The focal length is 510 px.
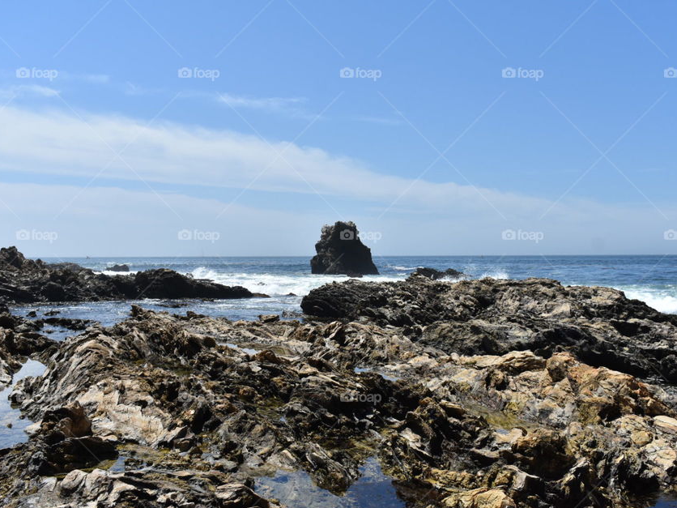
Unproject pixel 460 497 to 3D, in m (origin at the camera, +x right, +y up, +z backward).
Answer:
(2.11, -4.20, -8.84)

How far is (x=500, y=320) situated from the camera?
83.7ft

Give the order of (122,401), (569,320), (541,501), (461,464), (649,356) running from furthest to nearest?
(569,320), (649,356), (122,401), (461,464), (541,501)

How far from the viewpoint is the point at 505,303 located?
104 ft

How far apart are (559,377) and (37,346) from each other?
2086 cm

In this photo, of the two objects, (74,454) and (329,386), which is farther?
(329,386)

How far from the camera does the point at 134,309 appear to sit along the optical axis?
2968 centimetres

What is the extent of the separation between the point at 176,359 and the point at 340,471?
10971 millimetres

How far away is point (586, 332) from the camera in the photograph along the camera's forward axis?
22803 mm

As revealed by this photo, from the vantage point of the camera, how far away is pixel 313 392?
13.8 meters

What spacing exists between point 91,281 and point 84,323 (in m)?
25.9

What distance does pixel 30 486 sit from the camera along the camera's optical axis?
852 cm

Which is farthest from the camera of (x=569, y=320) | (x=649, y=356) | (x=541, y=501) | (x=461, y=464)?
(x=569, y=320)

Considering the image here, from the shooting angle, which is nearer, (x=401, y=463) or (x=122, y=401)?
(x=401, y=463)

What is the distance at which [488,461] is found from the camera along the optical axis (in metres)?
10.2

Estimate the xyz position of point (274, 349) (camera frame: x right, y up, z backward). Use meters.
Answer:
(-2.86, -4.26, -22.86)

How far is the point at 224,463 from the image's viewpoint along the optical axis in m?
10.0

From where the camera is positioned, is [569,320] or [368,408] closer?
[368,408]

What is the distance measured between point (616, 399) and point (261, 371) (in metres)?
10.0

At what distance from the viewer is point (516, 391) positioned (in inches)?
616

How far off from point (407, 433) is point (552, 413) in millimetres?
4869

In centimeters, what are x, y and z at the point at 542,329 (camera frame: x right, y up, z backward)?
(934, -345, -2329)

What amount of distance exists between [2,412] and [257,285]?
2203 inches
